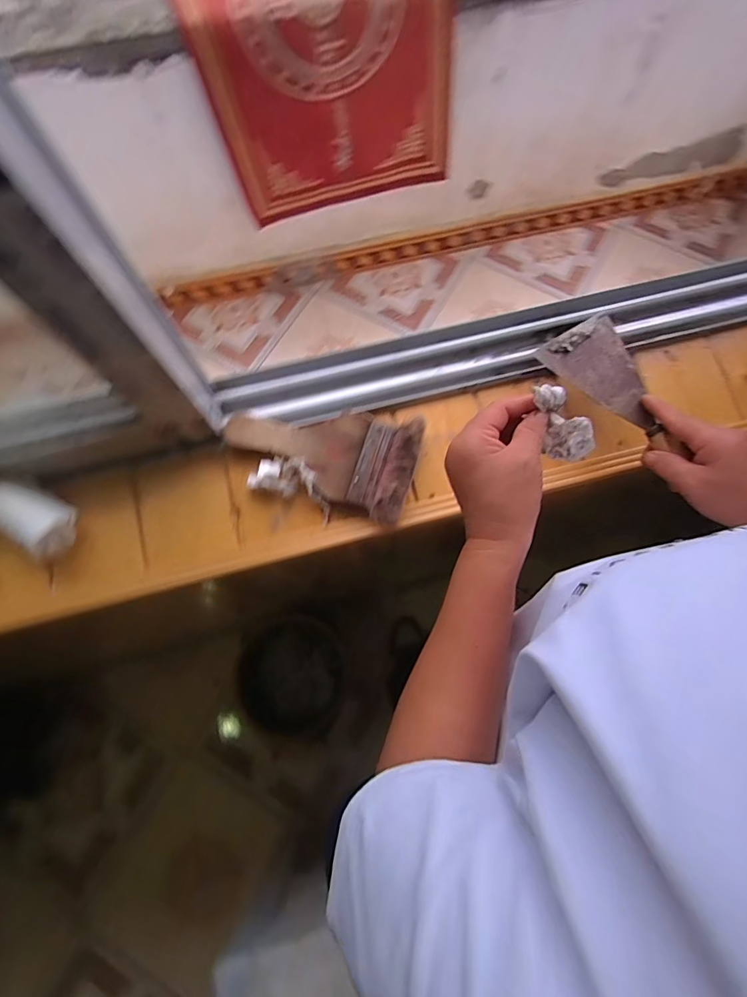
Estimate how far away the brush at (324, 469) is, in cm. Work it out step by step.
Edge pixels: (222, 435), (421, 449)
Real span parallel to the image plane ≈ 19.8 cm
Span in the image = √((421 - 222)² + (449 - 435)²) = 199 px
Focal length ≈ 450 px
Depth = focal length × real span / span in the image = 450 × 19.8 / 199 = 44.8 cm
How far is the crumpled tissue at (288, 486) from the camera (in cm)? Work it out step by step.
Edge pixels: (249, 474), (330, 510)
Real span parallel to the image plane ≈ 8.8 cm
Span in the image = √((330 - 249)² + (510 - 474)²) = 89 px
Depth = focal length × real span / span in the image = 450 × 8.8 / 89 = 44.5 cm
